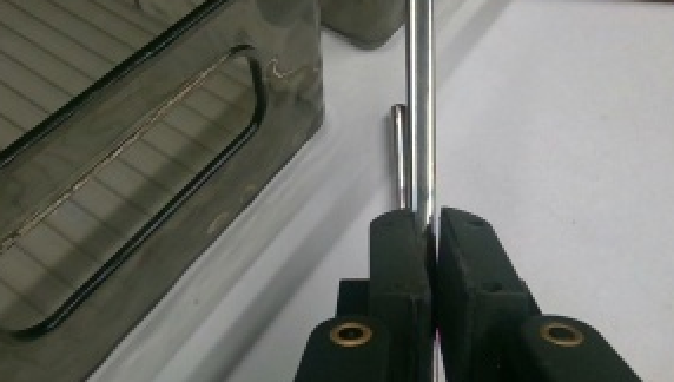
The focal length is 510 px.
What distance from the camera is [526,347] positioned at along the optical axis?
64mm

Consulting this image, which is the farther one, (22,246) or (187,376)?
(22,246)

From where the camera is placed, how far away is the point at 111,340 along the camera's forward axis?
14.7cm

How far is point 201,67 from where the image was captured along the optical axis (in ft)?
0.394

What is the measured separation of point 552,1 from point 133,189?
19.6cm

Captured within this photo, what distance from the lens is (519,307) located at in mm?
72

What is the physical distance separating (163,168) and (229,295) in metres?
0.054

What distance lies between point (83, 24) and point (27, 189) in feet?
0.495

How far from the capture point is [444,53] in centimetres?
21.5

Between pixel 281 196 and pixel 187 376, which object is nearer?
pixel 187 376

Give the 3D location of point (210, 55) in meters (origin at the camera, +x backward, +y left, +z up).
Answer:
(-0.121, 0.028, 0.031)

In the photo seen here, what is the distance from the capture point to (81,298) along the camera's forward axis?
0.127m

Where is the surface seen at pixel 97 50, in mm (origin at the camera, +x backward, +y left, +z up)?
(-216, 95, 56)

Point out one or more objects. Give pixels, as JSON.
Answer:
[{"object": "thin metal chopstick", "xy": [418, 78]}]

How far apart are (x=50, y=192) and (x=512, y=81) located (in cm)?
17.0

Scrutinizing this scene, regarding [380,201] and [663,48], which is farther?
[663,48]

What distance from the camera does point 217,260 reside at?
16.8 cm

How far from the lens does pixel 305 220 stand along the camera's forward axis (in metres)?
0.175
